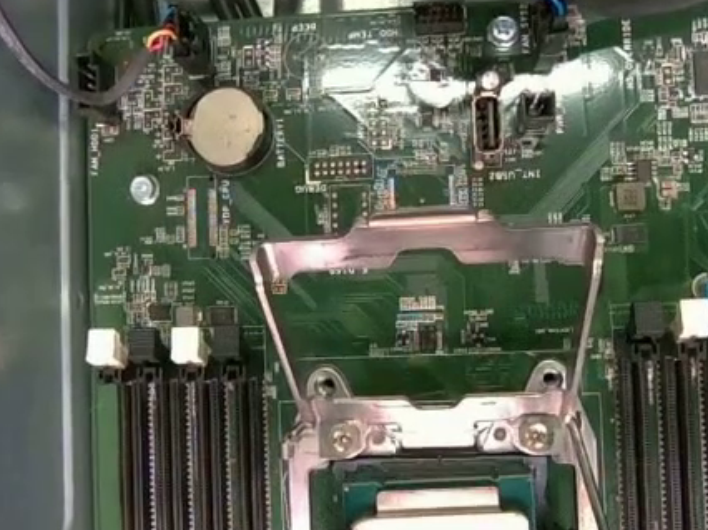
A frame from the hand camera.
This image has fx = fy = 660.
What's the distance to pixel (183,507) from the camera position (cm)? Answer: 16.7
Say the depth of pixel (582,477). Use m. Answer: 0.153
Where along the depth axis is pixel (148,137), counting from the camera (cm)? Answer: 17.7
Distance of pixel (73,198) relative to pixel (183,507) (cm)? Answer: 8.4
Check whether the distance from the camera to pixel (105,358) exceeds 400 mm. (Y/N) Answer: N.
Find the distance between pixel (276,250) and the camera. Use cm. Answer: 16.8
